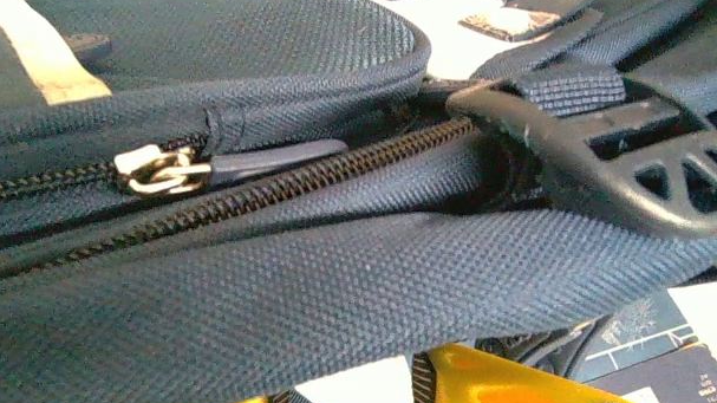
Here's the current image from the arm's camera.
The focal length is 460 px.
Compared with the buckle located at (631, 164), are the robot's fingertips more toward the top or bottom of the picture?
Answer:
bottom
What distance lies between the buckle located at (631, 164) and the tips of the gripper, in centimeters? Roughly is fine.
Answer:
6
